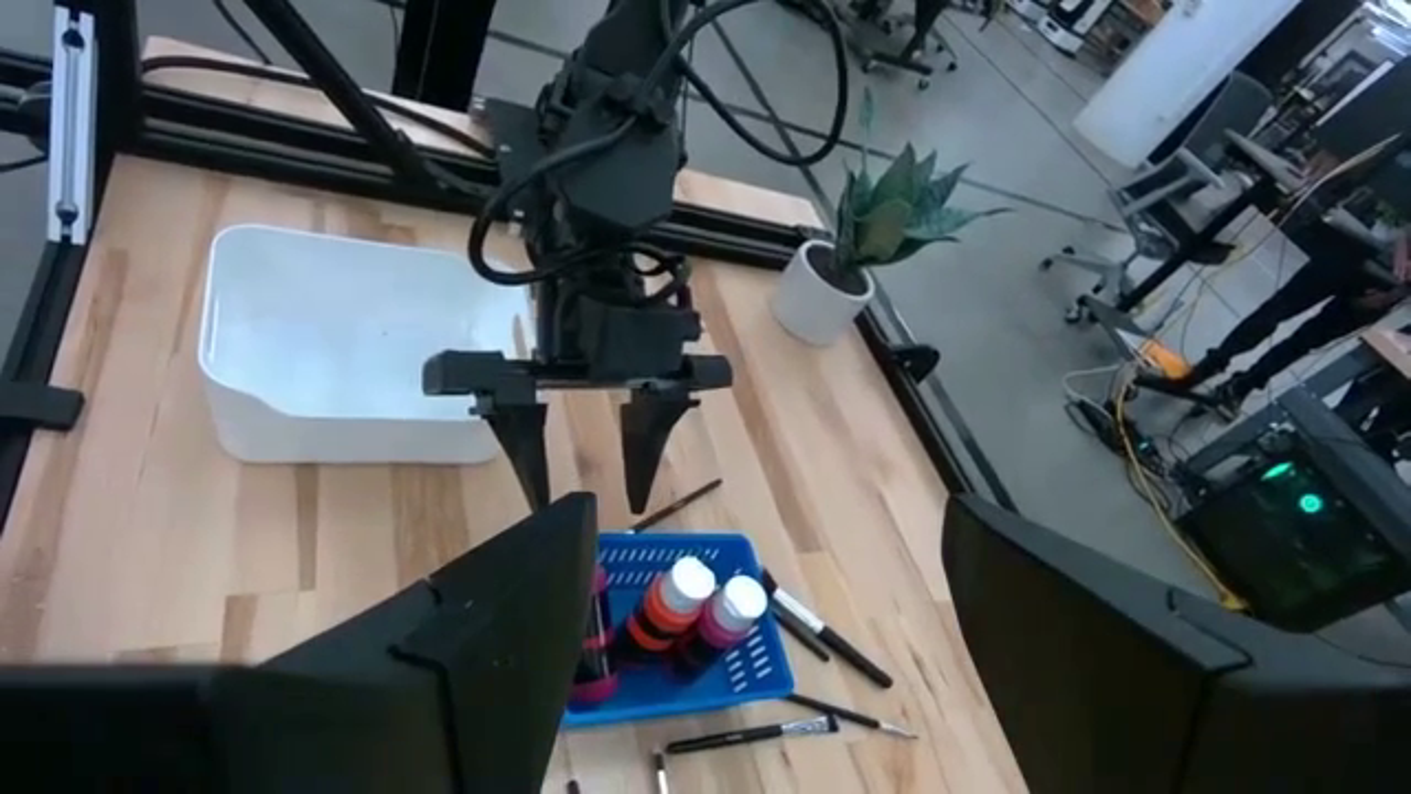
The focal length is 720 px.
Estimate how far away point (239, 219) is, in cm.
56.6
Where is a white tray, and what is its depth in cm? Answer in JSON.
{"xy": [331, 312], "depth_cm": 52.6}
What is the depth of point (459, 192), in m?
0.674
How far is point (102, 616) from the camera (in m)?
0.363
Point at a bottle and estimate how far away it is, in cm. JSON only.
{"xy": [733, 614], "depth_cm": 41.6}
